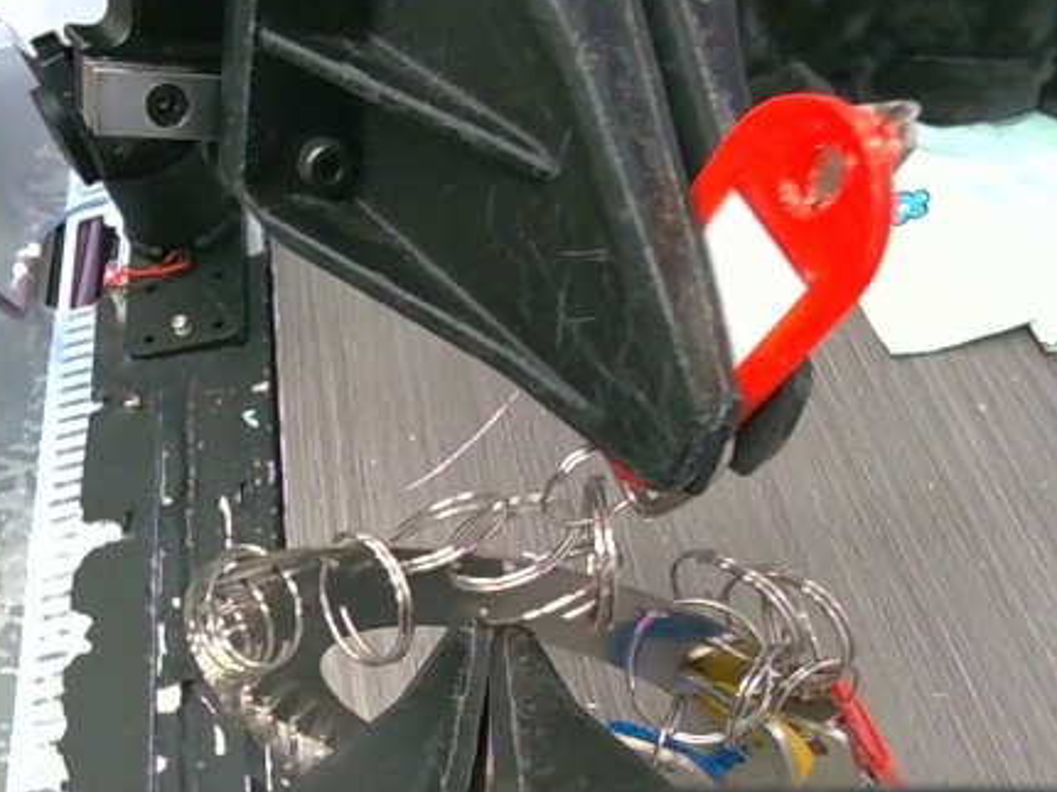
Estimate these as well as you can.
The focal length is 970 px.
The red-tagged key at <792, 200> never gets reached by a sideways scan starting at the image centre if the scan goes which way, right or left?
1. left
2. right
1.
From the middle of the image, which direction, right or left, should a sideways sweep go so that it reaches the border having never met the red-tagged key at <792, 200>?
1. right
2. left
2.
